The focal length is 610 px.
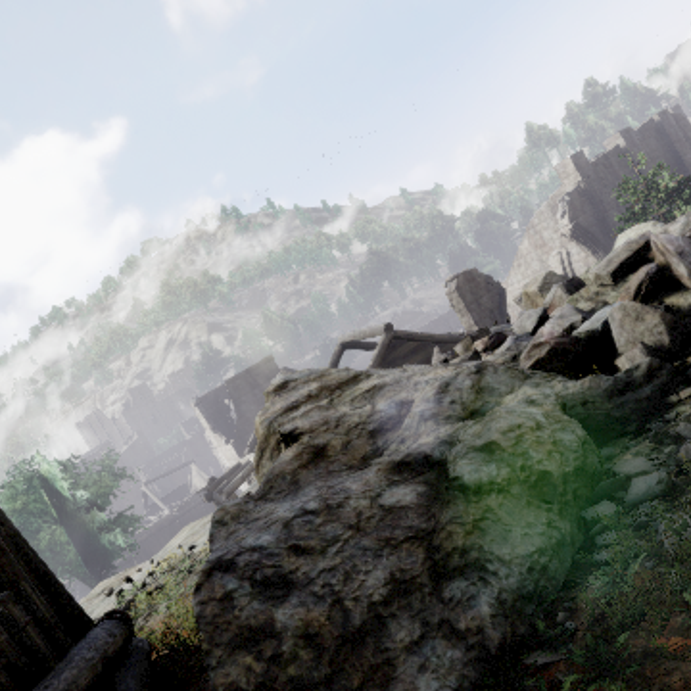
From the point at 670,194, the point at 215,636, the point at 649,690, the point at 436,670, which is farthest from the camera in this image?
the point at 670,194

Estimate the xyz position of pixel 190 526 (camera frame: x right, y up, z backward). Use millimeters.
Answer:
(-2649, -3119, -10243)

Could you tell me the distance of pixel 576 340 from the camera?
5238mm

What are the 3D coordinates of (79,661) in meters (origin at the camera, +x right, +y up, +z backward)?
(-1.46, -1.73, -3.23)

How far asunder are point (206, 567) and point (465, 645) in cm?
125

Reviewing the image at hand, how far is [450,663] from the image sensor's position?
96.3 inches

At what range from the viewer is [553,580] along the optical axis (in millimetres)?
2792

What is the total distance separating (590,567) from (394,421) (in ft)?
5.95

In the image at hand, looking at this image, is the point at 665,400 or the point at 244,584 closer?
the point at 244,584

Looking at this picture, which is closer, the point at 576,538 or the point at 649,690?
the point at 649,690

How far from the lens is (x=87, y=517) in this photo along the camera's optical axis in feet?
99.2

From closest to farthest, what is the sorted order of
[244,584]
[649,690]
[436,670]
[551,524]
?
[649,690] < [436,670] < [244,584] < [551,524]

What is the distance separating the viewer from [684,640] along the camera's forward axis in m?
2.05

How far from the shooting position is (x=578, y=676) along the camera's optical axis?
2.11m

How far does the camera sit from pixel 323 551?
9.68ft

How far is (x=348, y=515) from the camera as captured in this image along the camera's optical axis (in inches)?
126

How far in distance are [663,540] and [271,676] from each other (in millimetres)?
1724

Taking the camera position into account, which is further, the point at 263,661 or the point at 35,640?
the point at 35,640

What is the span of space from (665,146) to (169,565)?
145 ft

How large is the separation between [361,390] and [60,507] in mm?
31946

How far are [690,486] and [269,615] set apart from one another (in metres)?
1.98

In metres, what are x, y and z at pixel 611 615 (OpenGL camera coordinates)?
(0.98, -1.00, -2.26)

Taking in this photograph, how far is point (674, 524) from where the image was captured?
2.66 metres
